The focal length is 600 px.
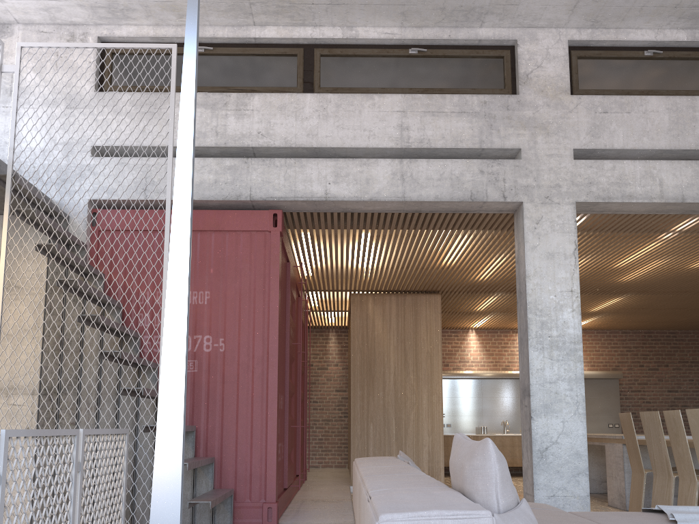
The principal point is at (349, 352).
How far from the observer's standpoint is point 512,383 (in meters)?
13.2

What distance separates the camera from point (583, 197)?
5.98 meters

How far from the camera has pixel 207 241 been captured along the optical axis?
6.01 m

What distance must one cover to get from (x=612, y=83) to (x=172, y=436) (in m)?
6.28

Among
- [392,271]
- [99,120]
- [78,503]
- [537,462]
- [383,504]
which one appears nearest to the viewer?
[383,504]

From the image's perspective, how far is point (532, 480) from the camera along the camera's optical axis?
5.67m

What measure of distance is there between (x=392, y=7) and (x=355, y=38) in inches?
19.0

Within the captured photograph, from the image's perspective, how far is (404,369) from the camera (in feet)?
31.7

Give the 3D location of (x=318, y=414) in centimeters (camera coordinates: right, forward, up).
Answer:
(-70, 1352, -141)

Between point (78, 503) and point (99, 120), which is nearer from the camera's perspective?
point (78, 503)

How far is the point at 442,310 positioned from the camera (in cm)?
1177

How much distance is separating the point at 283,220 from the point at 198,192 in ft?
2.88

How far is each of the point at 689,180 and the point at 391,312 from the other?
15.7ft

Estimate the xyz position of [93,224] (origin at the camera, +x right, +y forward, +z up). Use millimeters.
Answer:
(-2586, 6039, 1292)

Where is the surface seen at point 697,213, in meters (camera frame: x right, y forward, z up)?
(3.66, 6.31, 1.46)

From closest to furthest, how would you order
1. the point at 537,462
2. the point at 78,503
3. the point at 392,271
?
the point at 78,503
the point at 537,462
the point at 392,271

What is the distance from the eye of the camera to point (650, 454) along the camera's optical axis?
20.8 ft

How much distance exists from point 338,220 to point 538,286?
236 cm

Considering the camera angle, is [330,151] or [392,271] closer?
[330,151]

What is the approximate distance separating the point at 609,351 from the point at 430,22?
32.3ft

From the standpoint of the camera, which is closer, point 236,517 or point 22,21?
point 236,517

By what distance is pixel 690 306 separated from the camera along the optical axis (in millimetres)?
11163

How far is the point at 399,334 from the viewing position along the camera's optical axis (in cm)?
974
